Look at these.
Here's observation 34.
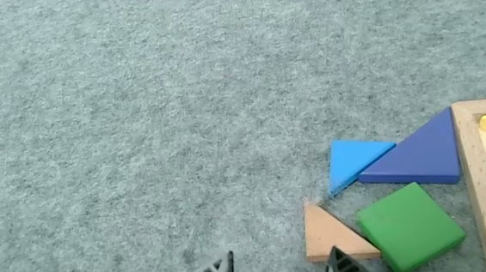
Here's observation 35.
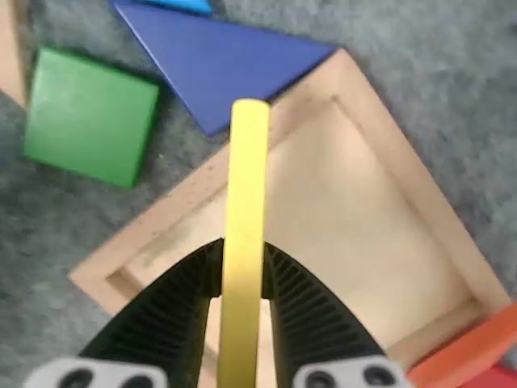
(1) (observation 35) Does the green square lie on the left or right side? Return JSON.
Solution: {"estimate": "left"}
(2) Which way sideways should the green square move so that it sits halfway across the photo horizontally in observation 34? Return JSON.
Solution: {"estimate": "left"}
